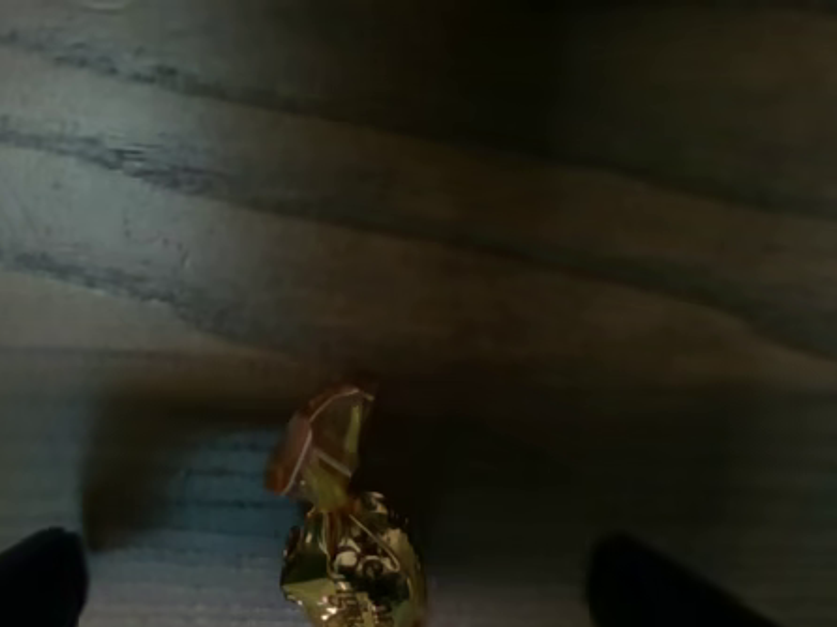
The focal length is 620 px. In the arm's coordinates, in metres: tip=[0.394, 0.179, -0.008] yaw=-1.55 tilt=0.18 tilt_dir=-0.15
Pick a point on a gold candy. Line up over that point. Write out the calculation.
Gold candy: at (350, 554)
Going straight down, the gripper lands at: (347, 516)
Gap right in the image ≈ 0.000 m
Gap up in the image ≈ 0.005 m (measured in the arm's xy plane; from this camera angle, the point appears below the landing spot)
Image right, in the arm's axes = (cos(yaw), sin(yaw)) = (cos(-1.55), sin(-1.55)) = (0.021, -1.000)
Image up, in the arm's axes = (-sin(yaw), cos(yaw)) = (1.000, 0.021)
Move = gap right × image right + gap up × image up = 0.000 × (0.021, -1.000) + 0.005 × (1.000, 0.021) = (0.005, 0.000) m
Goal = tip + move = (0.394, 0.179) + (0.005, 0.000) = (0.399, 0.179) m
Length of the move = √(0.005² + 0.000²) = 0.005 m
Lined up to begin with (within 0.02 m)? 0.005 < 0.02, so yes
